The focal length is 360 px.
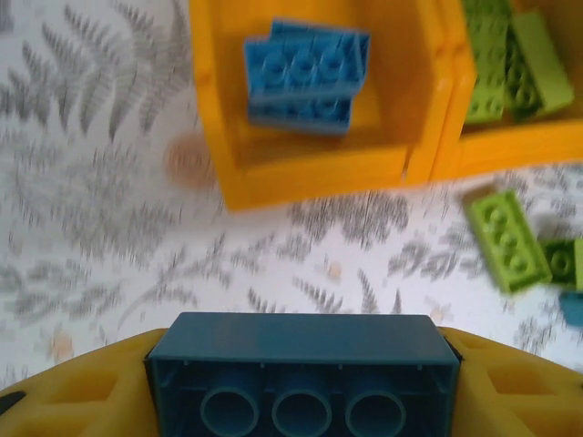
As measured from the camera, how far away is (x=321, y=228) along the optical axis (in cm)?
23.4

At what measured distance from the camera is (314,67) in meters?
0.195

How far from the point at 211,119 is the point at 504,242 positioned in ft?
0.644

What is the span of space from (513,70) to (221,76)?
0.193m

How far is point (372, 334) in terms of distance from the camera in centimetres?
7.8

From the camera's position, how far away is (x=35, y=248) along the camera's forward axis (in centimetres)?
22.1

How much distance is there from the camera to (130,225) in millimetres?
226

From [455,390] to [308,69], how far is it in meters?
0.173

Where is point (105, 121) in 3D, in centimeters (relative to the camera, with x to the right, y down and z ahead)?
(-12.6, -6.5, 23.3)

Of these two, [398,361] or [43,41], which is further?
[43,41]

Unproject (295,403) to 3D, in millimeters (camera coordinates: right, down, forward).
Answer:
(0, 38, 72)

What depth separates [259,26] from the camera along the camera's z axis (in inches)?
9.65

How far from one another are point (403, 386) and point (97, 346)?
20.8 centimetres

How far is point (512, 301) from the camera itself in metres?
0.236

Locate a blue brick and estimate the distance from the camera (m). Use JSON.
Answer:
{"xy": [301, 350], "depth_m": 0.072}

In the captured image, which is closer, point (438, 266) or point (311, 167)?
point (311, 167)

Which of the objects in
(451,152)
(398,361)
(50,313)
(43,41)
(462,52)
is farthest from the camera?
(43,41)

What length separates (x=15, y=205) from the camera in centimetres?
22.3
